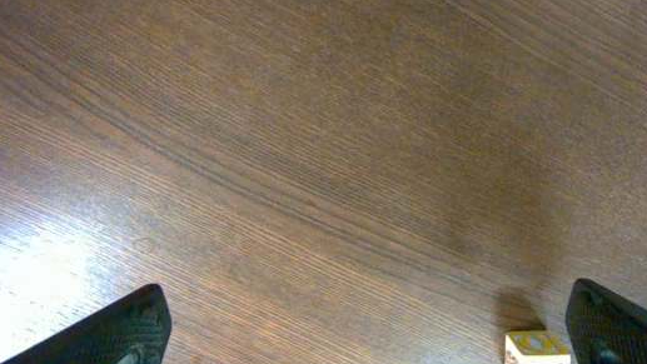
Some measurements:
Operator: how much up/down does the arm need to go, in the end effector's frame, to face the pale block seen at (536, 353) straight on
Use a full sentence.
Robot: On the wrist cam picture, the pale block seen at (536, 353) is away from where the fingers aim, vertically, by 5.6 inches down.
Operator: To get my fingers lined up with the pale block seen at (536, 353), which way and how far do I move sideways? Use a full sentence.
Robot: Measured sideways from the fingers, the position of the pale block seen at (536, 353) is 4.0 inches to the right.
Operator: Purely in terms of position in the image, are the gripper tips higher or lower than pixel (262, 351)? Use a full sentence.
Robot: The gripper tips are higher in the image.
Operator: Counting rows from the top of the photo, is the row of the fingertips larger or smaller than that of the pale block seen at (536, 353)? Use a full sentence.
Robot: The row number is smaller for the fingertips.
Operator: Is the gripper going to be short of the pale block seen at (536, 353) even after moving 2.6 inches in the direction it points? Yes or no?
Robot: Yes
